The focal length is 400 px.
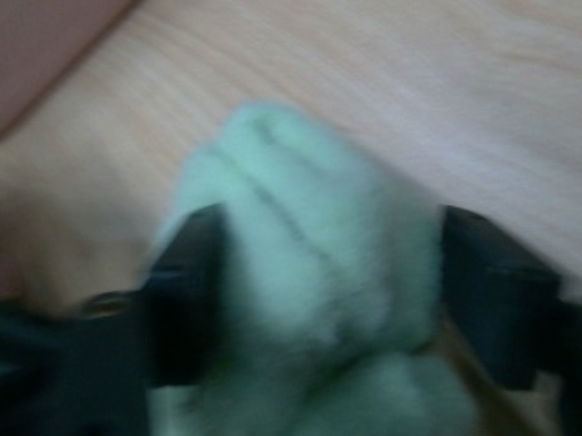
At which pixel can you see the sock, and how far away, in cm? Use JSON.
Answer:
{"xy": [310, 273], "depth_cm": 7.7}

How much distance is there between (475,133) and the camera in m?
0.119

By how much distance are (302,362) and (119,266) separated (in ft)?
0.329

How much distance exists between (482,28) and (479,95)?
0.027 metres

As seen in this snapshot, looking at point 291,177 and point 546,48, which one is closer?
point 291,177

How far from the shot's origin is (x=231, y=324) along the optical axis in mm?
79

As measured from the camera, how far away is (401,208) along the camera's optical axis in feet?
0.298

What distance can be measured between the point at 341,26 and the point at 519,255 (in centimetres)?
11.7

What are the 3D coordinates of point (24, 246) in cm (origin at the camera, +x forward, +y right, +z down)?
(17.3, -11.7, 1.2)

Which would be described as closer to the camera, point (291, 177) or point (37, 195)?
point (291, 177)

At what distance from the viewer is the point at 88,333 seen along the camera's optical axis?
6.0 cm

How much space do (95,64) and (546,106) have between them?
0.202 m

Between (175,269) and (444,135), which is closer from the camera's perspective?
(175,269)

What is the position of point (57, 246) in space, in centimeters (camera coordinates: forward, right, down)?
(16.5, -9.8, 1.2)

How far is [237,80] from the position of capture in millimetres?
162

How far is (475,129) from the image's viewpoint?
11.9 cm

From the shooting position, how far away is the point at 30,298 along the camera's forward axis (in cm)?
16.0

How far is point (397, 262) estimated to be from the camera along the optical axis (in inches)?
3.38
